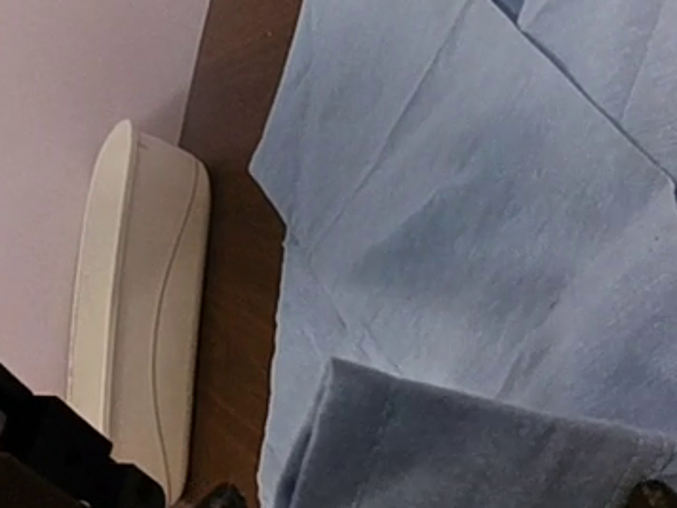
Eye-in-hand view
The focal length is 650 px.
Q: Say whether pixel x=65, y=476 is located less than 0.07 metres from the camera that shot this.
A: No
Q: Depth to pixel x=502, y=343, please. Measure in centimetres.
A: 20.6 centimetres
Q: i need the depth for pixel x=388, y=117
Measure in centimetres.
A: 28.2 centimetres
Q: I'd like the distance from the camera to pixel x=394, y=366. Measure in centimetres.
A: 26.4 centimetres
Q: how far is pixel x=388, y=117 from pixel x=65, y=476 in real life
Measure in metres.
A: 0.200 metres
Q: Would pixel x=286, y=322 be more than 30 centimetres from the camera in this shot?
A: Yes
